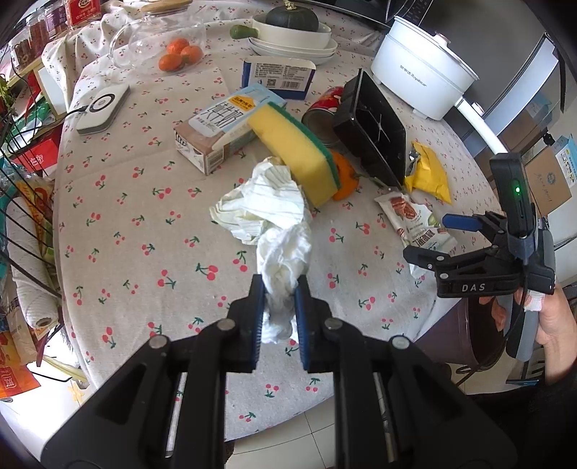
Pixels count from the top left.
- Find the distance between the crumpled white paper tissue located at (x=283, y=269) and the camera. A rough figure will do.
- I'd estimate 12 centimeters.
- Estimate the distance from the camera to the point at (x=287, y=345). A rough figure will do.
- I'd say 16 centimeters.
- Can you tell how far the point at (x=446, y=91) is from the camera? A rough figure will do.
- About 29 centimeters from the camera.
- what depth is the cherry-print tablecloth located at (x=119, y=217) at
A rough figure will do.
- Maybe 17 centimeters.
